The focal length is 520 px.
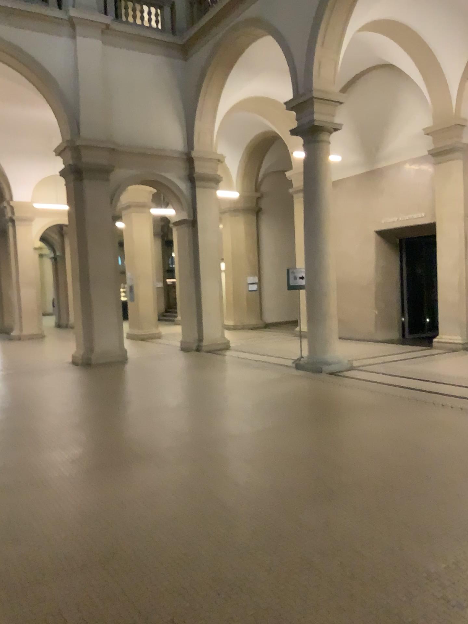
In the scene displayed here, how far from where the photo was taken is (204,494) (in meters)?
3.85

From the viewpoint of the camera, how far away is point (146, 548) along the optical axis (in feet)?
10.2

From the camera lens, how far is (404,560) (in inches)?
114

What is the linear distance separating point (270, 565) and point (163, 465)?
1.80 m

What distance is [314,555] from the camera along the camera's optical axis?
2.97m

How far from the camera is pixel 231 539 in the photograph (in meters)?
3.19

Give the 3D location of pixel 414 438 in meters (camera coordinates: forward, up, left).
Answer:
(4.85, -1.24, -1.69)

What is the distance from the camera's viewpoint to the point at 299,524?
3352 mm

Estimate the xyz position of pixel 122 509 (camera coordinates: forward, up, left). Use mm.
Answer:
(3668, -1436, 781)

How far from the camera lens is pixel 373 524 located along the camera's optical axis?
3.32 meters

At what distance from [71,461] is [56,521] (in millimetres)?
1205

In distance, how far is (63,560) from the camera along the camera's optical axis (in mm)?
3025

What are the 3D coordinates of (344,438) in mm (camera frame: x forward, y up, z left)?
(4941, -1265, -1049)

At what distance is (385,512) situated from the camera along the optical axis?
3.48m
